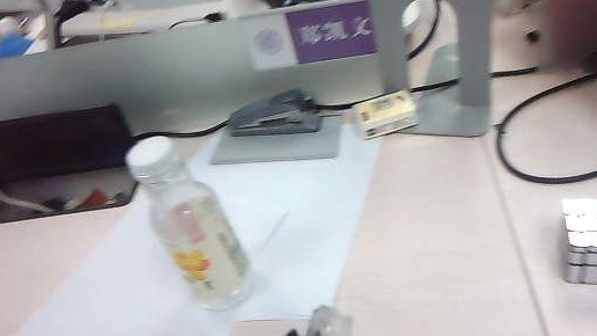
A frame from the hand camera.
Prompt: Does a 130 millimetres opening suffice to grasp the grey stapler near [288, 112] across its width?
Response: Yep

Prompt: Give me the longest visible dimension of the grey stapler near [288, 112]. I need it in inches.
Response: 4.7 inches

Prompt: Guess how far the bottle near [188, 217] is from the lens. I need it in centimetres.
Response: 47.7 centimetres

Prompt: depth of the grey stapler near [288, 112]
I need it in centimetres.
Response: 74.2 centimetres

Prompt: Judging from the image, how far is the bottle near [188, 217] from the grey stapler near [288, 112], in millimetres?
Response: 291 millimetres

